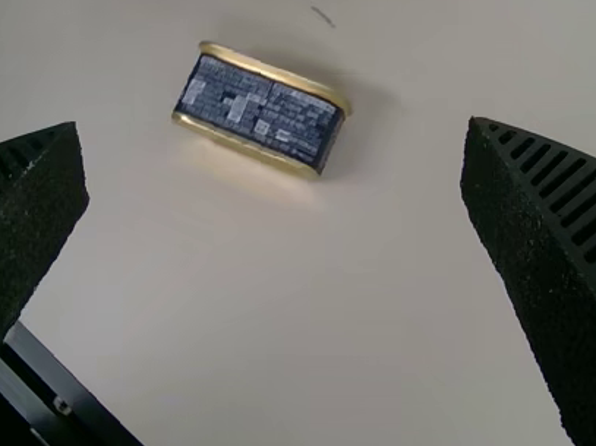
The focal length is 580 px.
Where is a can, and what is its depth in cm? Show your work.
Location: (264, 111)
Endpoints: (188, 81), (334, 139)
Span in the image = √((334 - 188)² + (139 - 81)²) = 157 px
Real span ≈ 9.3 cm
Depth = focal length · real span / span in the image = 580 · 9.3 / 157 = 34.4 cm
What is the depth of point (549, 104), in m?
0.376
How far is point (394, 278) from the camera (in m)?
0.353
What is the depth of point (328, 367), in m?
0.343
